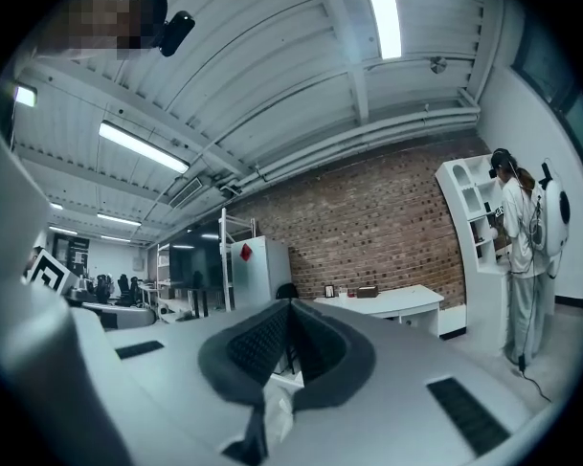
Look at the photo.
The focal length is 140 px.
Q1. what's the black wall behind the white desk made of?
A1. That wall is reddish-brown brick, not black.

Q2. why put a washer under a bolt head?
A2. It spreads the clamping load and protects the surface underneath.

Q3. Need to know the nearer one: point <272, 204> or point <165, 291>.
A3. Looks like point <272, 204>.

Q4. distance camera point <194, 261>
No need to be exact.
A4. Maybe 1.4 m.

Q5. Camera-to-desk at <392, 300> range? No need to be exact.
A5. I'd say 1.0 m.

Q6. Can you tell how far point <356, 254> is from the camera? No need to be exact.
A6. 1.6 m or so.

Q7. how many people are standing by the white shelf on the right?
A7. There is one person standing by it.

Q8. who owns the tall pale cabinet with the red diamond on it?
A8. Can't tell from the photo.

